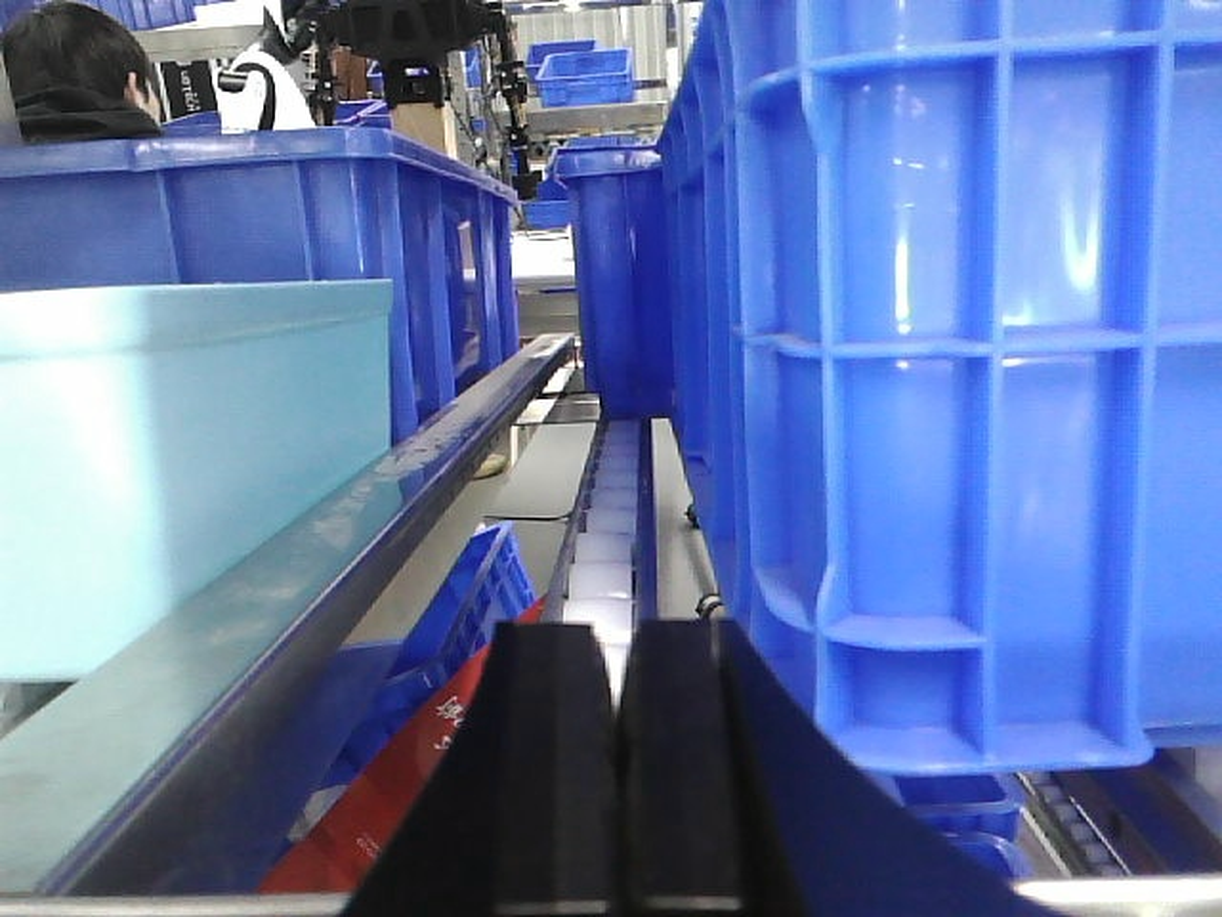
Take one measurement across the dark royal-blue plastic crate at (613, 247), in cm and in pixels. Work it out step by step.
Real span ≈ 17.0 cm
Endpoints: (607, 150), (625, 417)
Span in pixels = √((625 − 607)² + (417 − 150)²) = 268 px
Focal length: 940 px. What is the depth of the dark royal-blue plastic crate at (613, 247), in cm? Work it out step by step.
Depth = focal length × real span ÷ span in pixels = 940 × 17.0 ÷ 268 = 59.6 cm
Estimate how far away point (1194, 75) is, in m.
0.17
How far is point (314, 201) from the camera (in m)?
0.46
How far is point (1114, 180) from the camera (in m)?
0.18
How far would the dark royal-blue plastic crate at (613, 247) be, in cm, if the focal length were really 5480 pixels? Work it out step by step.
Depth = focal length × real span ÷ span in pixels = 5480 × 17.0 ÷ 268 = 347.6 cm
